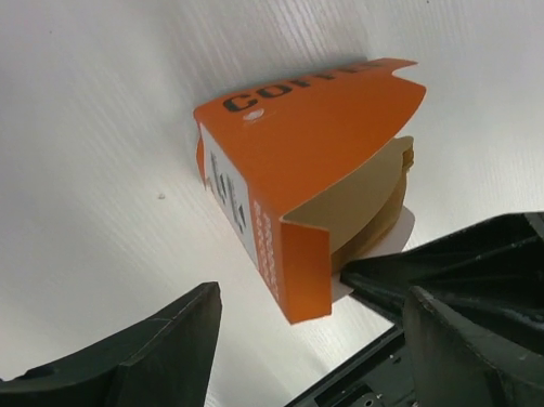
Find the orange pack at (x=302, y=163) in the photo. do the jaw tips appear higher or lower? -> lower
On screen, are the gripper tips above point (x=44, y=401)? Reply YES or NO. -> YES
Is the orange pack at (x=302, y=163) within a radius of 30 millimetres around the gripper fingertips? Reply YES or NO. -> NO
